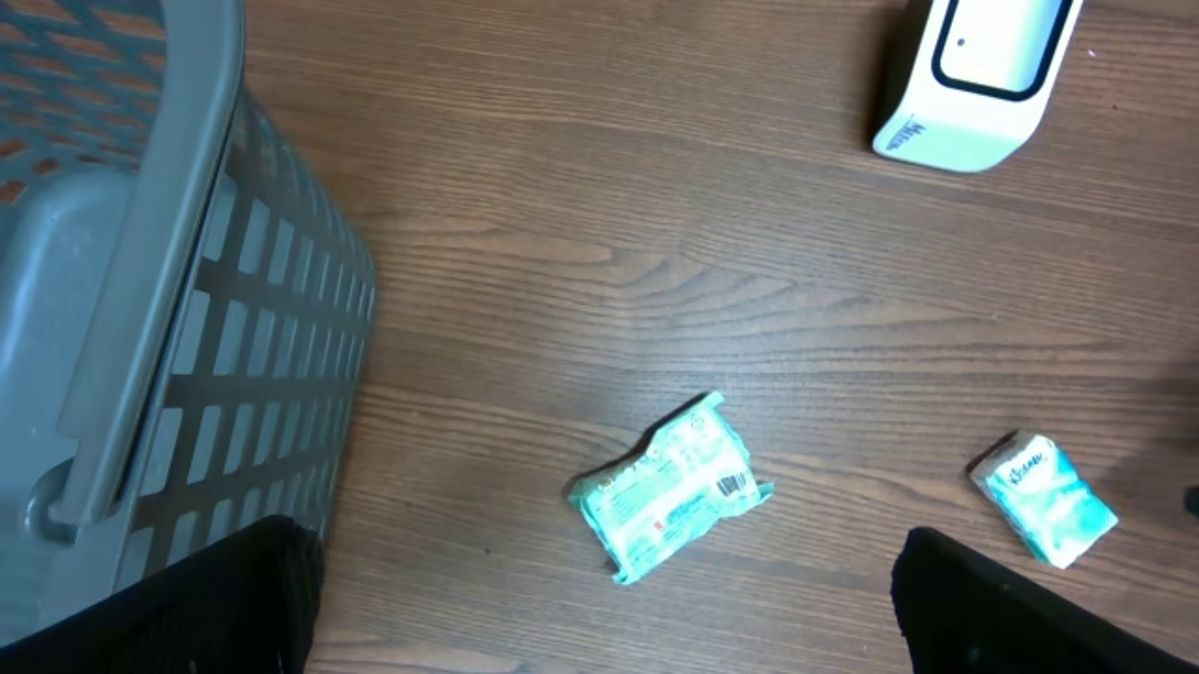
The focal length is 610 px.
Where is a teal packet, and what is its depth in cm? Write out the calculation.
Position in the image: (656, 498)
Endpoints: (596, 535), (742, 443)
Span in pixels = √((742 - 596)² + (535 - 443)²) = 173 px
Actual span ≈ 11.0 cm
Depth = focal length × actual span / span in pixels = 610 × 11.0 / 173 = 38.8 cm
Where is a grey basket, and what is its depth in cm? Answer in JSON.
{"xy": [255, 326], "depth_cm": 21.9}
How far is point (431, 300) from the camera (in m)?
0.42
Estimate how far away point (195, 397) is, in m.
0.19
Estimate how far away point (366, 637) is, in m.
0.40
